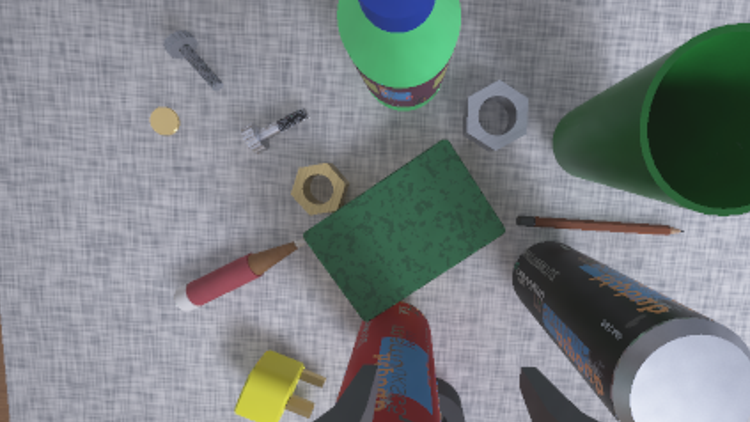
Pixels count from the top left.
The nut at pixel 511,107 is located 17.2 cm from the end effector's fingertips.
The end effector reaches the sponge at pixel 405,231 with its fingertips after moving 2.0 cm left, 3.0 cm up and 10.3 cm forward.
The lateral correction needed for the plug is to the left.
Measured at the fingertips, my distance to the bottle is 12.6 cm.
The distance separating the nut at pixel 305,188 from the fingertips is 16.1 cm.
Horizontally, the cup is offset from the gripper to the right.
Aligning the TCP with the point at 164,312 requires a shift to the left.
